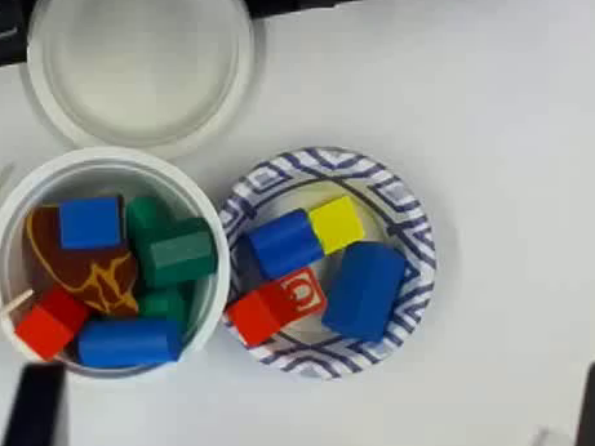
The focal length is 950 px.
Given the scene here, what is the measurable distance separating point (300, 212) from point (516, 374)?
0.641 feet

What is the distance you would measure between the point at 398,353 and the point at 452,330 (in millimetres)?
41

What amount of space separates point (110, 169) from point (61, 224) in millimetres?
49

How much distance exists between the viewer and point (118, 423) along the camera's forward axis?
653 mm

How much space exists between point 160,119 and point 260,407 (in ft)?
0.704

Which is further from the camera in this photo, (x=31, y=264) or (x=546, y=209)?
(x=546, y=209)

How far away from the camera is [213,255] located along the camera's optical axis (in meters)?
0.601

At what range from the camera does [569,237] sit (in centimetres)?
69.5

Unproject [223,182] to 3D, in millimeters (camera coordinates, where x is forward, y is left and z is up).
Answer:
(665, 52, 28)

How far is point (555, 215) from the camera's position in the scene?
2.276 feet

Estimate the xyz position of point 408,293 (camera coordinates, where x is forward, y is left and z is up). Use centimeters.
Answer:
(64.6, -7.1, -4.7)

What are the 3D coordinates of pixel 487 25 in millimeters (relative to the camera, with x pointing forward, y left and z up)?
(691, -126, 134)

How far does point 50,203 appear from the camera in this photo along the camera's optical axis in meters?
0.606

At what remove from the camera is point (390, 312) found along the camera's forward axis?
2.112 ft

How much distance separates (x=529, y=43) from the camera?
0.694 metres

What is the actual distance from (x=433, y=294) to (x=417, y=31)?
182 millimetres

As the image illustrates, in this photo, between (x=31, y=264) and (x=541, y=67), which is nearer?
(x=31, y=264)

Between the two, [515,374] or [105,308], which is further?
[515,374]

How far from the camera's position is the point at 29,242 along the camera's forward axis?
59.9 cm

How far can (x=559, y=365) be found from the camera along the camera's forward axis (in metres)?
0.692

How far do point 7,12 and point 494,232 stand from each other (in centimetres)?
36.1
